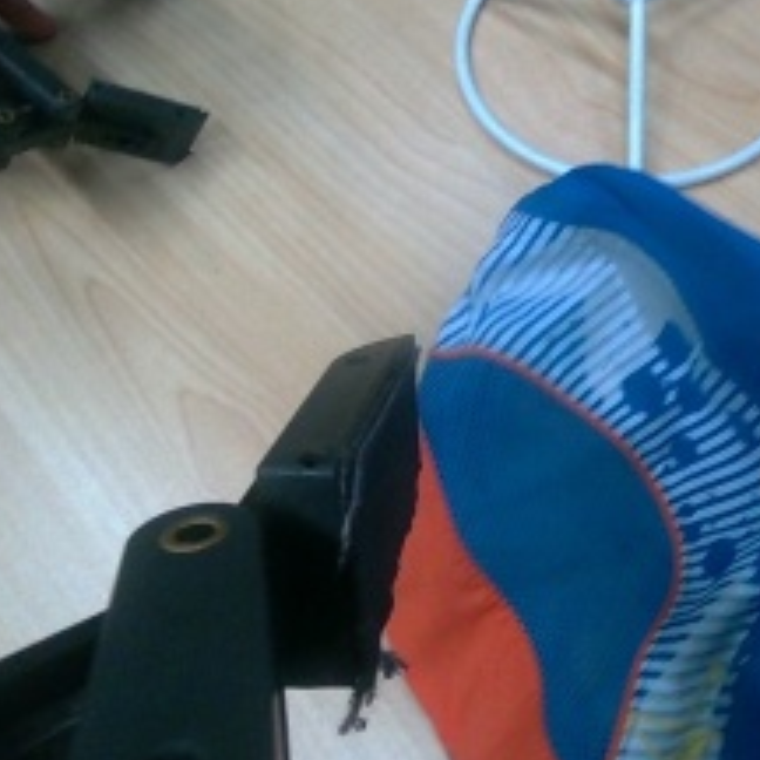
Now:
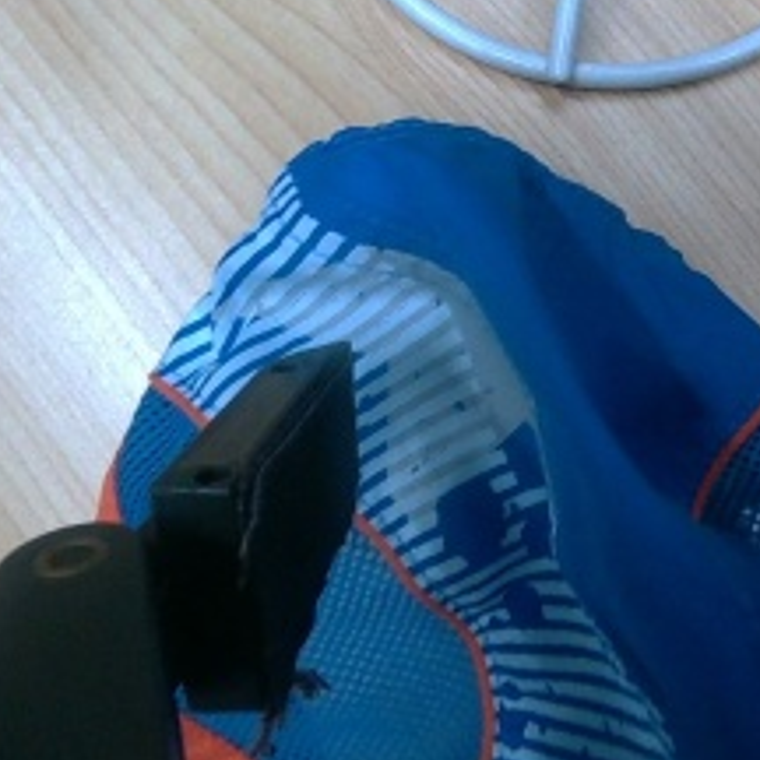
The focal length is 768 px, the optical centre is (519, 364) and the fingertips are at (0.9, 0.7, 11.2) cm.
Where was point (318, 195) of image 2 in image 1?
[540, 205]
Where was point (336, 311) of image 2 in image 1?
[549, 279]
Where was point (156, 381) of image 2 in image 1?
[434, 352]
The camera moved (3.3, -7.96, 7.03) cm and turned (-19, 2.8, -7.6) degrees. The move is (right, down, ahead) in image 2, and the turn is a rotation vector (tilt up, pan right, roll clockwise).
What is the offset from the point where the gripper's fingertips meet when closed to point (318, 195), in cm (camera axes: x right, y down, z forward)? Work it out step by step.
Match in image 1: (540, 205)
Lens distortion: small
Without the rotation = (540, 205) rotated by (19, -2.8, 7.6) degrees = (545, -88)
Disparity in y = -88 - 195 = -283 px
Pixels from centre = -88 - 364 = -452 px
Depth = (focal length * move down - pixels from centre * move ahead) / disparity = (768 * (-7.96) - (-452) * 7.03) / (-283) = (-6113.28 - (-3177.56)) / (-283) = -2935.72 / (-283) = 10.4 cm
Right of the camera = (x - centre x) * depth / focal length = (318 - 519) * 10.4 / 768 = -2.7 cm
Down from the camera = (y - centre y) * depth / focal length = (195 - 364) * 10.4 / 768 = -2.3 cm
From the fingertips = (right, down, depth) - fingertips = (-2.7, -2.3, 10.4) - (0.9, 0.7, 11.2) = (-3.6, -3.0, -0.8) cm
Between the fingers? no
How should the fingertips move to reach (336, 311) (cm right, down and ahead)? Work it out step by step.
Match in image 1: (549, 279)
Lens distortion: small
Without the rotation = (549, 279) rotated by (19, -2.8, 7.6) degrees = (542, 5)
Disparity in y = 5 - 311 = -306 px
Pixels from centre = 5 - 364 = -359 px
Depth = (focal length * move down - pixels from centre * move ahead) / disparity = (768 * (-7.96) - (-359) * 7.03) / (-306) = (-6113.28 - (-2523.77)) / (-306) = -3589.51 / (-306) = 11.7 cm
Right of the camera = (x - centre x) * depth / focal length = (336 - 519) * 11.7 / 768 = -2.8 cm
Down from the camera = (y - centre y) * depth / focal length = (311 - 364) * 11.7 / 768 = -0.8 cm
From the fingertips = (right, down, depth) - fingertips = (-2.8, -0.8, 11.7) - (0.9, 0.7, 11.2) = (-3.7, -1.5, 0.5) cm
Between the fingers? maybe
